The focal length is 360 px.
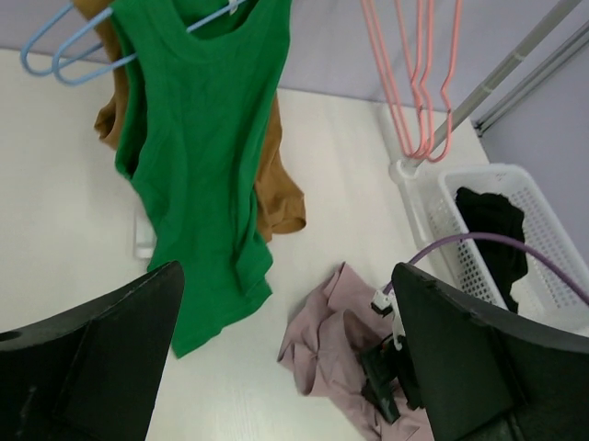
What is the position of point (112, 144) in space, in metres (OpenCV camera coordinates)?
(-0.206, -0.089, 0.401)

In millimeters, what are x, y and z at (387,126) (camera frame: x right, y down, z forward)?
(213, -226, 827)

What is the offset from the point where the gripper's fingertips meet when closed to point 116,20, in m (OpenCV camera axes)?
(-0.127, -0.166, 0.106)

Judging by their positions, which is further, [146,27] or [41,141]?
[41,141]

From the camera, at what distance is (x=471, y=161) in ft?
2.936

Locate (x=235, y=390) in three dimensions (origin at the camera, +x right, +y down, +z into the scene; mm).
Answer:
(-81, 225, 479)

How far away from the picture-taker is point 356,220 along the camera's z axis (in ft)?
2.231

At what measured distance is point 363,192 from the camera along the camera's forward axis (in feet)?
2.357

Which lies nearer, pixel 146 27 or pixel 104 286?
pixel 146 27

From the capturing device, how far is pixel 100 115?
415mm

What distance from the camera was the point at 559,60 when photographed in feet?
2.674

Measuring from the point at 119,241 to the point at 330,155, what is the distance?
1.397 feet

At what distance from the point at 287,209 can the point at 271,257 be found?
114mm

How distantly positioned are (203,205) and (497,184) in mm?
625

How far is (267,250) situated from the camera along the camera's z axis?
0.522 m

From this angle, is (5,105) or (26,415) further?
(5,105)

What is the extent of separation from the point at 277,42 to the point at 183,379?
451 mm

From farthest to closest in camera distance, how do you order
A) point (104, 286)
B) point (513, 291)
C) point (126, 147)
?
point (513, 291) → point (104, 286) → point (126, 147)

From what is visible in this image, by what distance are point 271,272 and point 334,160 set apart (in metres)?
0.285

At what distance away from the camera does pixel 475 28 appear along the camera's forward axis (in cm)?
72.0

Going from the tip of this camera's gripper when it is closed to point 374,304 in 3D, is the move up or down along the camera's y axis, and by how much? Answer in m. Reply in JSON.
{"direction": "down", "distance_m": 0.086}

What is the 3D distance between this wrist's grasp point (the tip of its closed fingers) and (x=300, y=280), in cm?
44.2

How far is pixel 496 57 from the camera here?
801 millimetres

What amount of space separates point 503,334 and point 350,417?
0.503m

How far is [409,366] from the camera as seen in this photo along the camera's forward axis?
0.436 meters

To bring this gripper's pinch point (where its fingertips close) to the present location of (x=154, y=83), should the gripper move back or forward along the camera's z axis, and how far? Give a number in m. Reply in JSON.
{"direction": "forward", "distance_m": 0.158}

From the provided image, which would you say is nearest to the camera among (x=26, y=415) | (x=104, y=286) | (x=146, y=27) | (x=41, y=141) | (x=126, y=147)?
(x=26, y=415)
